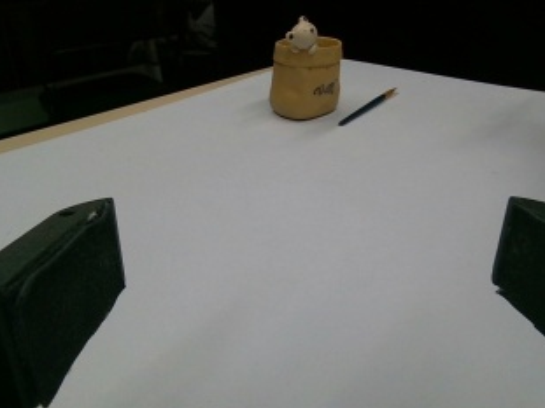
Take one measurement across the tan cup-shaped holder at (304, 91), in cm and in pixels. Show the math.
Physical size ≈ 7.0 cm
Edges: (303, 118), (306, 51)
Size in pixels = √((306 - 303)² + (118 - 51)²) = 67 px
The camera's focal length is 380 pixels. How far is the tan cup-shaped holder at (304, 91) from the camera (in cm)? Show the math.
Distance from the camera = focal length · physical size / size in pixels = 380 · 7.0 / 67 = 39.7 cm
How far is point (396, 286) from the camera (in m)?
0.222
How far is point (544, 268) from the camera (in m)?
0.082
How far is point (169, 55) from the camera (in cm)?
154.9
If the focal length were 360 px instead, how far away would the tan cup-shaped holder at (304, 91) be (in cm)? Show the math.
Distance from the camera = focal length · physical size / size in pixels = 360 · 7.0 / 67 = 37.6 cm
